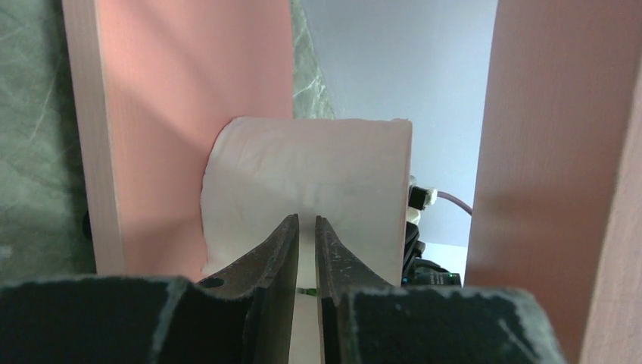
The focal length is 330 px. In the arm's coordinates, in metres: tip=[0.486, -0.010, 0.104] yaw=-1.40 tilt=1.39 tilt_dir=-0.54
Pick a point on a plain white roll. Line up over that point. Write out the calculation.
Plain white roll: at (310, 168)
Going straight down, the gripper lands at: (306, 222)
Gap right in the image ≈ 0.010 m
Gap up in the image ≈ 0.025 m
Image right, in the arm's axes = (cos(yaw), sin(yaw)) = (cos(-1.40), sin(-1.40)) = (0.170, -0.985)
Image up, in the arm's axes = (-sin(yaw), cos(yaw)) = (0.985, 0.170)
Move = gap right · image right + gap up · image up = 0.010 · (0.170, -0.985) + 0.025 · (0.985, 0.170) = (0.026, -0.006) m
Goal = tip + move = (0.486, -0.010) + (0.026, -0.006) = (0.512, -0.016) m
Length of the move = √(0.026² + (-0.006)²) = 0.027 m
Already lined up (within 0.02 m)? 0.027 ≥ 0.02, so no
